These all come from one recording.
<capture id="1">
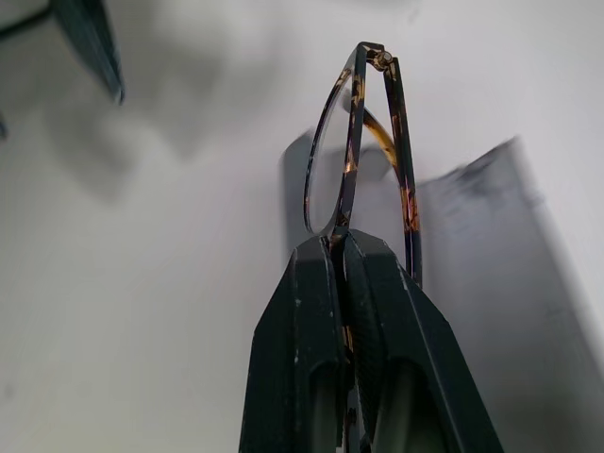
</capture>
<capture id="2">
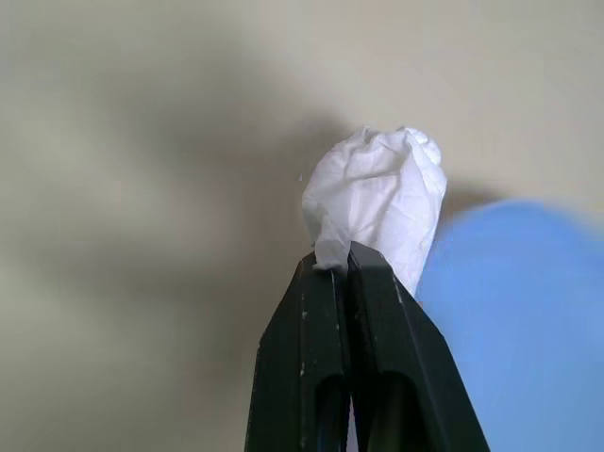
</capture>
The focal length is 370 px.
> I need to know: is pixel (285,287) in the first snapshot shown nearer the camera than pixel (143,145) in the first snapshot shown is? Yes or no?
Yes
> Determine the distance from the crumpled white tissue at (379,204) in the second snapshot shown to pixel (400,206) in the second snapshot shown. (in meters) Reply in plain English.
Approximately 0.007 m.
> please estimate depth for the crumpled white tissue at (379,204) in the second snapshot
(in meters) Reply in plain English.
0.099 m from the camera.
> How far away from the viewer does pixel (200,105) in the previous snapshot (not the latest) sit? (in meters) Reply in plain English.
I'd say 0.212 m.
